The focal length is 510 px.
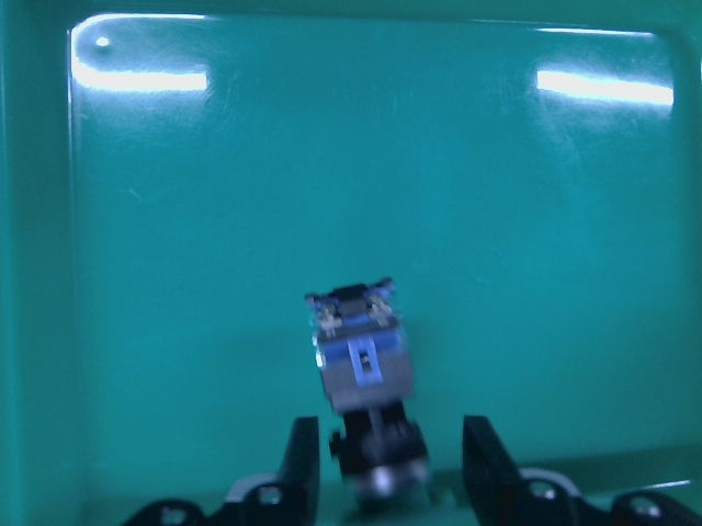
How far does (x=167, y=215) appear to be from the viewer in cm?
20.7

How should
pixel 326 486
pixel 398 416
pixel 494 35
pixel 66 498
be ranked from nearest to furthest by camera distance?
pixel 326 486, pixel 398 416, pixel 66 498, pixel 494 35

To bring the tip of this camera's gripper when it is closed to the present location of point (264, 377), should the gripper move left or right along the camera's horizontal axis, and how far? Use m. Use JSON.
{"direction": "left", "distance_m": 0.050}

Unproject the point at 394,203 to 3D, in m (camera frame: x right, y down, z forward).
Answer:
(0.016, -0.024, 0.220)

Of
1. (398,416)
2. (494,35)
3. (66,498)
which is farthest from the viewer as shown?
(494,35)

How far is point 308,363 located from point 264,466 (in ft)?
0.154

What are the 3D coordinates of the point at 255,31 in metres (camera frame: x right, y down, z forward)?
(-0.043, -0.095, 0.210)

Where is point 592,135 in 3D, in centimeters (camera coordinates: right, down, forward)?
(10.8, -5.7, 23.2)

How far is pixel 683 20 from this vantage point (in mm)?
234

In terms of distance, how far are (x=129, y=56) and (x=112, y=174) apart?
0.048m

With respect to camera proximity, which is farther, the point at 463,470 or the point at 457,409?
the point at 457,409

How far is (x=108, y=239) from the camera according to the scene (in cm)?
20.4

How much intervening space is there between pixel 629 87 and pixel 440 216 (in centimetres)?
10.9

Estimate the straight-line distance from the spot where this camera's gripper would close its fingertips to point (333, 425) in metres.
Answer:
0.062

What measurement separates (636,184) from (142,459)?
0.249 m

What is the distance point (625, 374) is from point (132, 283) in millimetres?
223

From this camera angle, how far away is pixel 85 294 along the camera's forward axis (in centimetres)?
20.3

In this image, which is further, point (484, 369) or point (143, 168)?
point (484, 369)

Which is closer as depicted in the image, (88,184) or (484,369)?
(88,184)

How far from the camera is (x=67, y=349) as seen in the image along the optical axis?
7.80 inches

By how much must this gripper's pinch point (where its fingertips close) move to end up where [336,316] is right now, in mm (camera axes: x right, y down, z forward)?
(-18, -41, 9)

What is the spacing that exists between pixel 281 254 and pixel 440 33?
0.390 ft

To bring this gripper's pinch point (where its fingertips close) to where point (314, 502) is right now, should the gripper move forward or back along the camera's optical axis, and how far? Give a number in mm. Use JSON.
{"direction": "back", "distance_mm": 51}

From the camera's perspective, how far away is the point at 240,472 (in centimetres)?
21.2

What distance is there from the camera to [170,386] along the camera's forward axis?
20.8 centimetres

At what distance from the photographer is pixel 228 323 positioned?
0.693ft

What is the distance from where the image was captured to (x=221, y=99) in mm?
209
